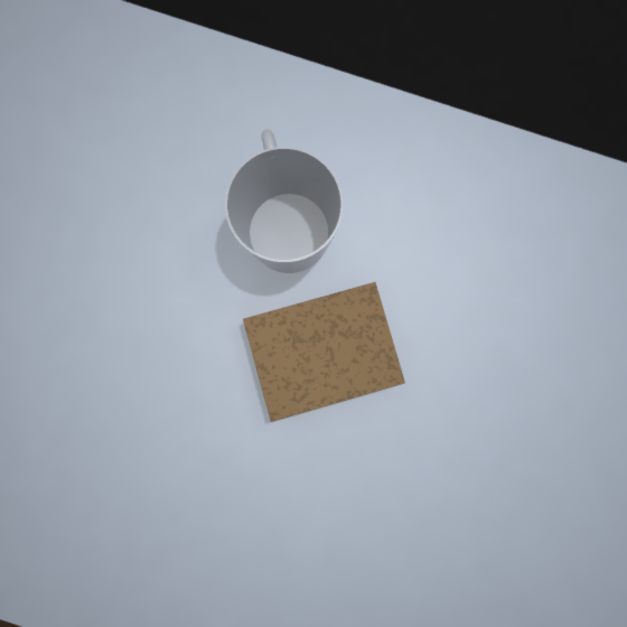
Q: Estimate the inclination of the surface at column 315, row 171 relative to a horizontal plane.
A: 86°
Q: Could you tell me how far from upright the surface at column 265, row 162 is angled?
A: 3°
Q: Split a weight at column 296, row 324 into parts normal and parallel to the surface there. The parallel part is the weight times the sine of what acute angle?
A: 0°
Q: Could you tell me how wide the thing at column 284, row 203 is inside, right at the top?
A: 8 centimeters
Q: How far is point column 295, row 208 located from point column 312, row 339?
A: 12 centimeters
